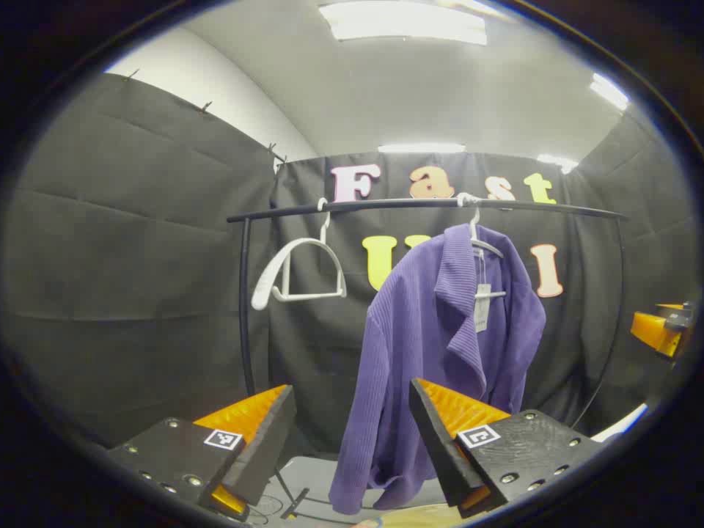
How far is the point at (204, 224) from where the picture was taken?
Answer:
85.2 centimeters
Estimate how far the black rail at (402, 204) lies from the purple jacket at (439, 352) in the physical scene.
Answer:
28.0 centimeters
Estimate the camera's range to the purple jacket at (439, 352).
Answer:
27.6 centimeters
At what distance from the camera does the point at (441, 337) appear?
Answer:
28.0 centimeters
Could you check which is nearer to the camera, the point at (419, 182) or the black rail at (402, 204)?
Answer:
the black rail at (402, 204)
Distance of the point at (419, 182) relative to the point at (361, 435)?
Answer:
121.7 centimeters
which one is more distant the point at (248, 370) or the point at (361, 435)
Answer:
the point at (248, 370)
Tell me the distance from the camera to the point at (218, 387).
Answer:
78.1 centimeters
